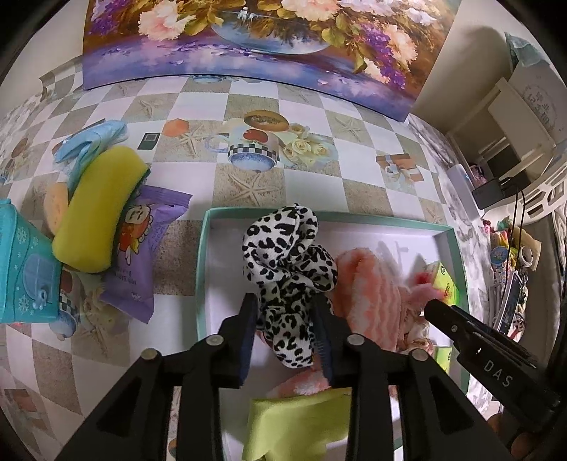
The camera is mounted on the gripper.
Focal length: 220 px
Seen from the camera, the spot at (364,148) lies at a depth of 25.7 cm.
The vector from the spot at (364,148) to the spot at (342,168) has a length of 6.4 cm.
Comparing how far the spot at (342,168) and the spot at (340,282) are from the camera, the farther is the spot at (342,168).
The distance between the lens and the spot at (451,271) is 22.2 cm.
The estimated distance from the spot at (148,166) to the spot at (451,271) is 37.2 cm.
The actual distance between the spot at (432,209) and the spot at (340,282) is close to 24.4 cm.
The depth of the spot at (148,166) is 17.2 cm.
